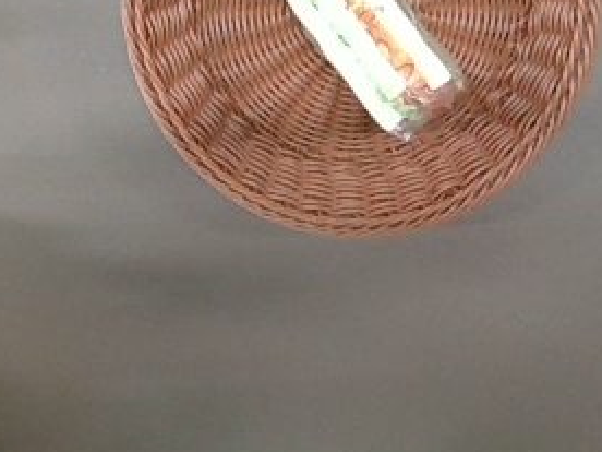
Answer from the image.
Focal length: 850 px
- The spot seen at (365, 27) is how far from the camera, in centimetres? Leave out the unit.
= 48.2
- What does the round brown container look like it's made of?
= woven wicker or rattan-style strands
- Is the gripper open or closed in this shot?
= can't tell, no gripper visible
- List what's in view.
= woven basket, plastic-wrapped item, grey surface
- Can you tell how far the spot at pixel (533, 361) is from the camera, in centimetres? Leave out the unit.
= 65.3
